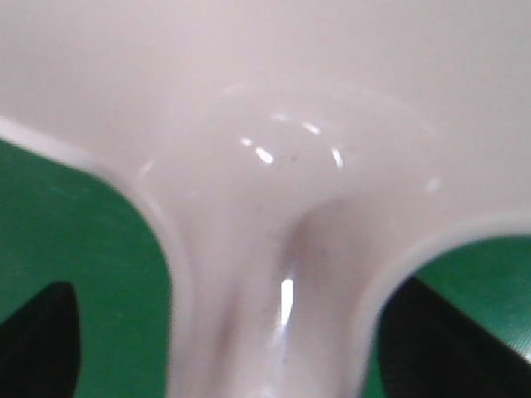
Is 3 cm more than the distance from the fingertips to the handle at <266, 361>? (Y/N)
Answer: Y
